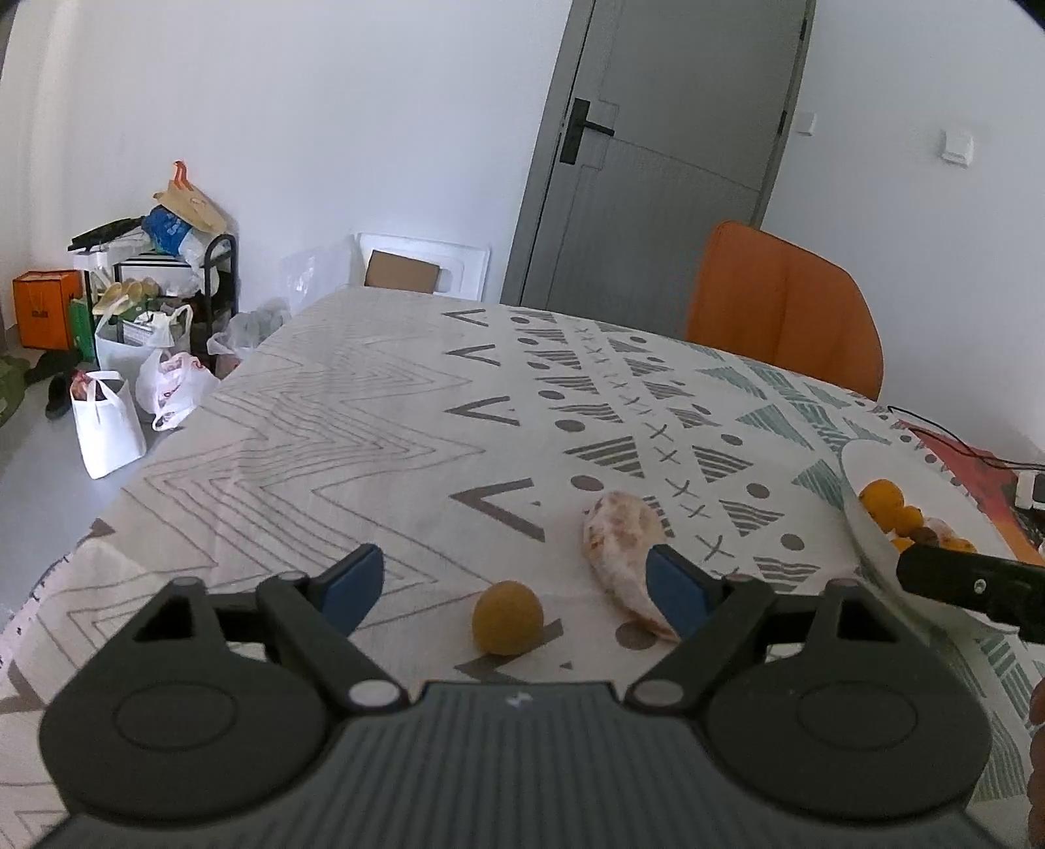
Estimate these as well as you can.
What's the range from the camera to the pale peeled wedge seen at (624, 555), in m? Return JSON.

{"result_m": 0.198}

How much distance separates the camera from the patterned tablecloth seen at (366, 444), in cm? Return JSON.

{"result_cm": 24.6}

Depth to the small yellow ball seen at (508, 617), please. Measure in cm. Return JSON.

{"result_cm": 16.0}

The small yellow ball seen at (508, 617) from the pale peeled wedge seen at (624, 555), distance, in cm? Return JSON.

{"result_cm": 6.2}

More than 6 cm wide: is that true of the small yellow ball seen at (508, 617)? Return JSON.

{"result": false}

